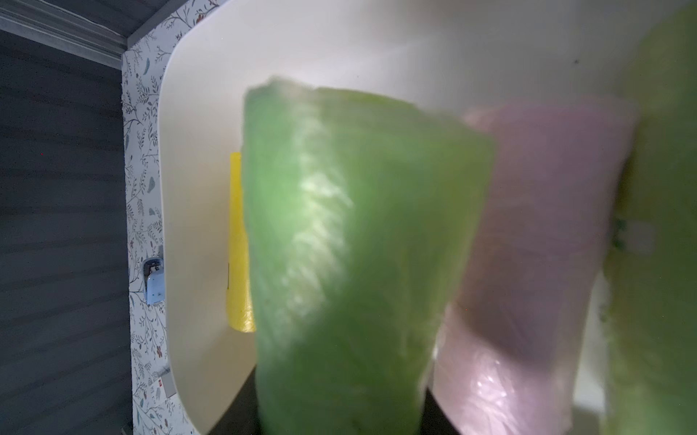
Find the distance between the point at (126, 389) and the camera. (Unit: cm) -> 51.9 centimetres
Measure the straight-line distance from the point at (126, 389) to the point at (401, 40). (Unit: cm) -> 75.9 centimetres
How distant is the point at (204, 138) from the point at (517, 298) (cm)? -> 22.3 centimetres
Estimate how far from the lens the point at (69, 44) is. (Unit: cm) -> 41.1 centimetres
